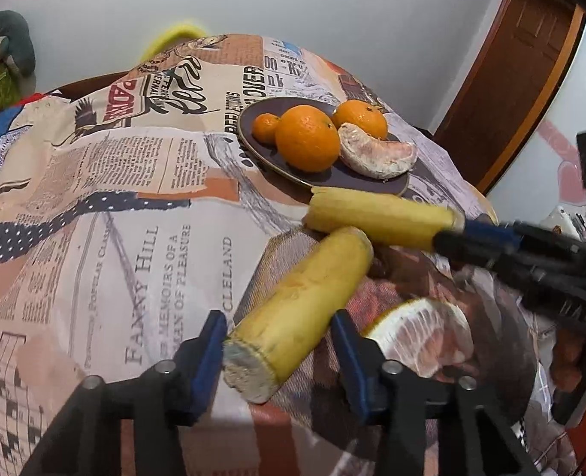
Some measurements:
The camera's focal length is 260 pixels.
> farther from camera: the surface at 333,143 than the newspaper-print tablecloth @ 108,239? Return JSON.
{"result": true}
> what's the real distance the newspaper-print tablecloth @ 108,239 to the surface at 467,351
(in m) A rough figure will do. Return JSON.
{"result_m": 0.25}
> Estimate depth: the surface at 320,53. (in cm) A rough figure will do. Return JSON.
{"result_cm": 133}
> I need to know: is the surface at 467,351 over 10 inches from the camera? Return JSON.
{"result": false}
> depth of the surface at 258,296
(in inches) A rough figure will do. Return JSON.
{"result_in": 6}
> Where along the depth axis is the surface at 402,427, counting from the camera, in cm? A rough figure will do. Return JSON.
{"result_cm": 5}
